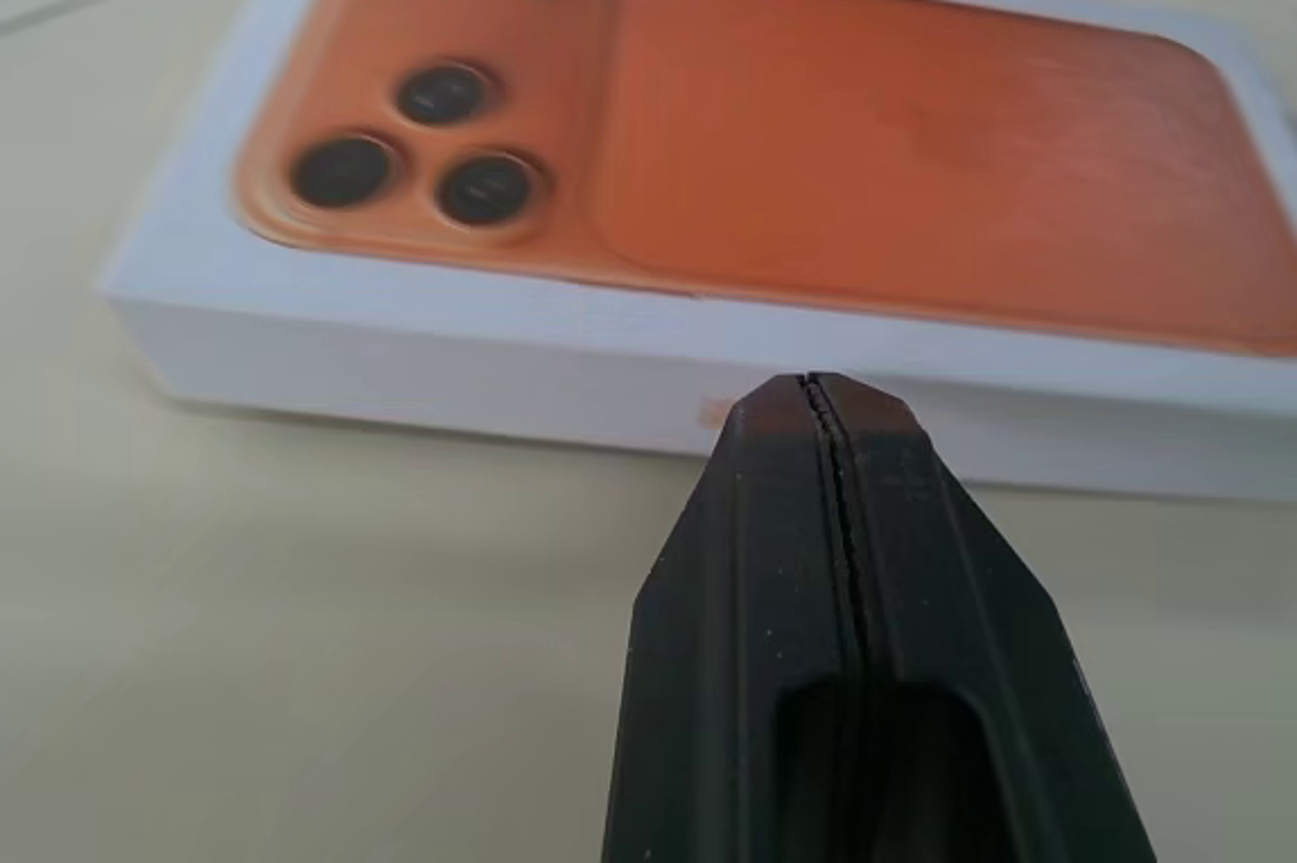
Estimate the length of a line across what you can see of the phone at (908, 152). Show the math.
Real span ≈ 16.8 cm
Endpoints: (284, 74), (1275, 198)
Span in pixels = sqrt((1275 - 284)^2 + (198 - 74)^2) = 999 px
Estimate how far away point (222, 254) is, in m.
0.115
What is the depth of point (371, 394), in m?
0.125
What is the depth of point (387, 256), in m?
0.118
